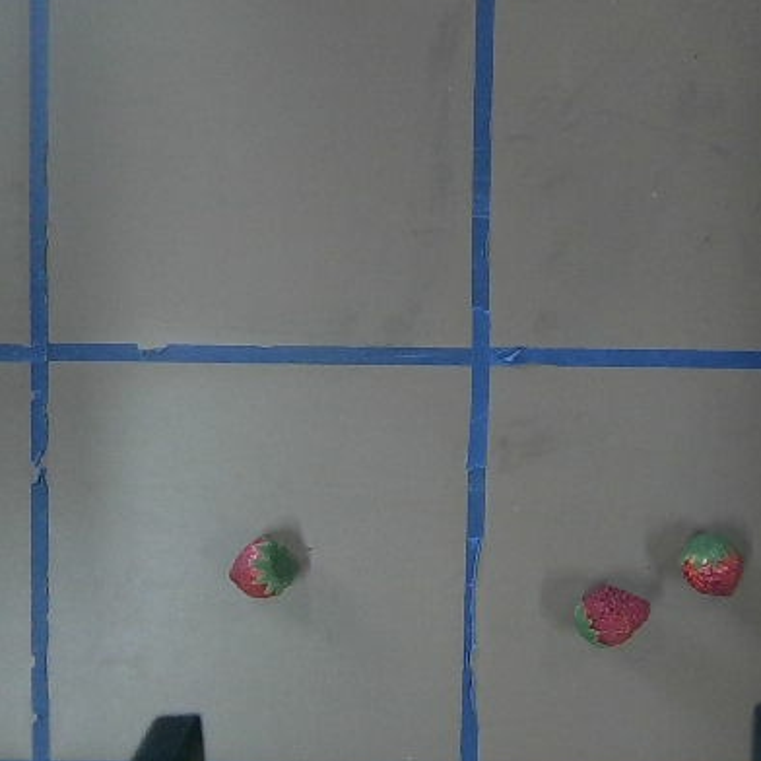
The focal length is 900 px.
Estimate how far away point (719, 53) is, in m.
0.48
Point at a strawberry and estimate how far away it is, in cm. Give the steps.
Pixel: (610, 612)
Edges: (581, 602), (637, 630)
Apparent size = sqrt((637 - 581)^2 + (630 - 602)^2) = 63 px
Physical size: about 3.2 cm
Depth = focal length * physical size / apparent size = 900 * 3.2 / 63 = 45.7 cm
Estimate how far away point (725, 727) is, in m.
0.51
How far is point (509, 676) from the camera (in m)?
0.51
